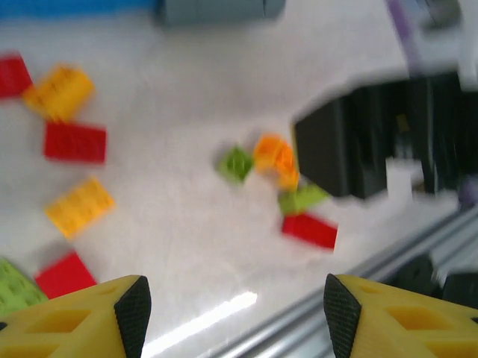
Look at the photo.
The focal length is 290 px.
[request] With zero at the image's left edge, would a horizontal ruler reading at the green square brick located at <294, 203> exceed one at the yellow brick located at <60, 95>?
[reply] yes
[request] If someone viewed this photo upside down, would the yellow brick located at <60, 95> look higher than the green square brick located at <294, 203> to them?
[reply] no
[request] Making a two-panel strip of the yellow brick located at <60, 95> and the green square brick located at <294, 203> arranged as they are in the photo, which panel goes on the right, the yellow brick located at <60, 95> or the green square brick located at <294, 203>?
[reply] the green square brick
